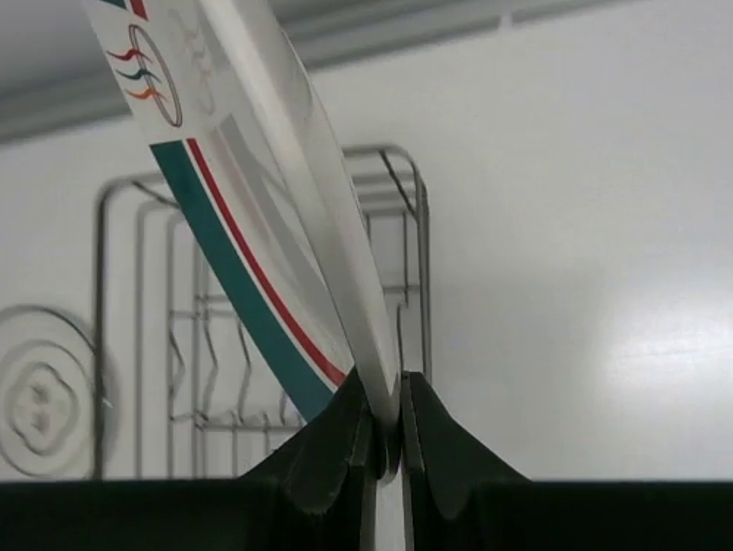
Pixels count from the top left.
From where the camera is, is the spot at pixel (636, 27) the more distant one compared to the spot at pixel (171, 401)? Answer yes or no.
no
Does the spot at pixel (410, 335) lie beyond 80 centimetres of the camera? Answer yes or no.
no
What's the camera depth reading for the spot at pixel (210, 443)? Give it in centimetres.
about 51.5 centimetres
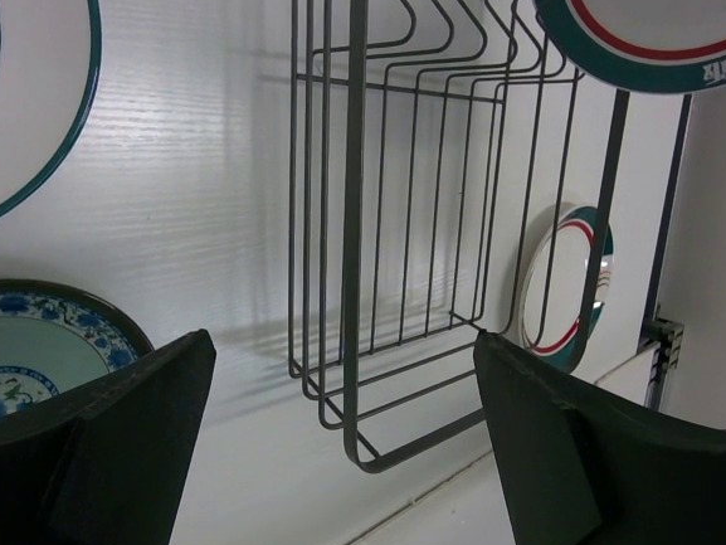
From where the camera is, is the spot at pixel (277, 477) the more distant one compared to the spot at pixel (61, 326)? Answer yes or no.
yes
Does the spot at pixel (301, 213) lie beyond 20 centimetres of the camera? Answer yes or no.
yes
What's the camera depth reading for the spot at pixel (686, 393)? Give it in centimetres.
about 94.6 centimetres
